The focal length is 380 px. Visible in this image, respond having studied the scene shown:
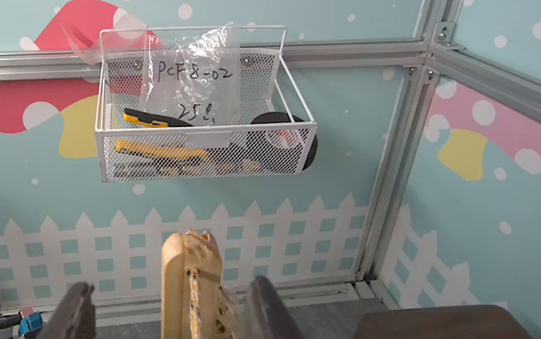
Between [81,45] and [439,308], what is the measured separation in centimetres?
51.5

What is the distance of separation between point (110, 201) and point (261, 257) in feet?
1.046

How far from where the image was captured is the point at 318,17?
0.561 metres

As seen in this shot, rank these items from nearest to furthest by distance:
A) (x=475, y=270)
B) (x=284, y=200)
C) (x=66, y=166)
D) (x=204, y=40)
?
(x=204, y=40), (x=66, y=166), (x=475, y=270), (x=284, y=200)

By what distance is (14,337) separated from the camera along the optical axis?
229mm

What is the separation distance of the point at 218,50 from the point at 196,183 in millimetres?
257

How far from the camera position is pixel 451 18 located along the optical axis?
1.981ft

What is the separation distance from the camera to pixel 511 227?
595mm

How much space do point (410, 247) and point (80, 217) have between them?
22.30 inches

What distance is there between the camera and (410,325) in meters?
0.480

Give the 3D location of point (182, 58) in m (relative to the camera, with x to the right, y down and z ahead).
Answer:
(-0.108, -0.128, 0.449)

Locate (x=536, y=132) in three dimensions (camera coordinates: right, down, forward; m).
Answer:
(0.298, -0.049, 0.545)

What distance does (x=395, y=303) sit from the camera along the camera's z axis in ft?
2.662

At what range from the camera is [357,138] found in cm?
70.2

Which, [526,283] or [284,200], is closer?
[526,283]

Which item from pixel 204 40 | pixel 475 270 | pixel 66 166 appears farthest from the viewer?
pixel 475 270

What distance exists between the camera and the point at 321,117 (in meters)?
0.655

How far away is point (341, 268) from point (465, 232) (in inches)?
10.48

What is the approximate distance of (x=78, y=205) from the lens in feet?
1.926

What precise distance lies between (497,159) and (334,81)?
0.219 metres

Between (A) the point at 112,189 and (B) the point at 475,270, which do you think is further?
(B) the point at 475,270

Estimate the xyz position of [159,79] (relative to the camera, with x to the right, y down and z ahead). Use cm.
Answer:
(-13.7, -10.3, 44.7)

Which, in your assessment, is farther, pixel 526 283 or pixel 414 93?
pixel 414 93
